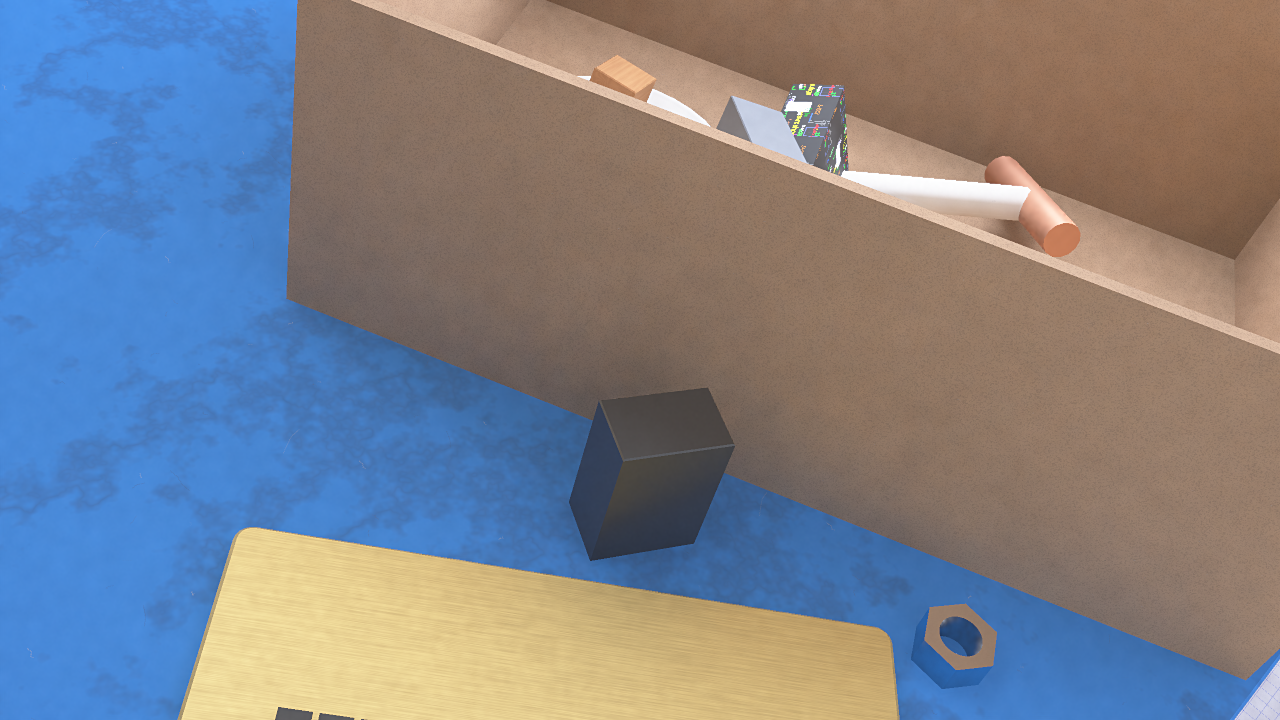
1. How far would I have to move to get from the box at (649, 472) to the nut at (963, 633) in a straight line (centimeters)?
20.4 cm
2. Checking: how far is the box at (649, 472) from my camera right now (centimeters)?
68.3 cm
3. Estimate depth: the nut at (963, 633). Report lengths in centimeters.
74.1 cm
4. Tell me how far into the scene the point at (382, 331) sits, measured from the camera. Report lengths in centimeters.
80.4 cm
